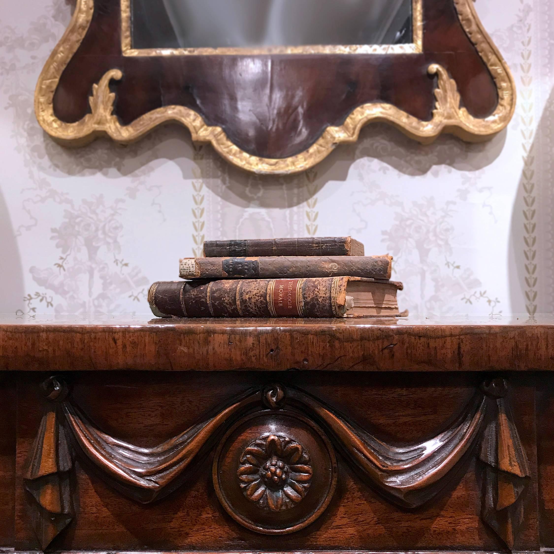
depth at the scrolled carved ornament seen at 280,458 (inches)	25.8
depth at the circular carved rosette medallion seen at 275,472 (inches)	25.6
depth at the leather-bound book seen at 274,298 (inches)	28.5
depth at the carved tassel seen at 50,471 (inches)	25.6
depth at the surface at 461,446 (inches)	25.3
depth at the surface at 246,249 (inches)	32.8
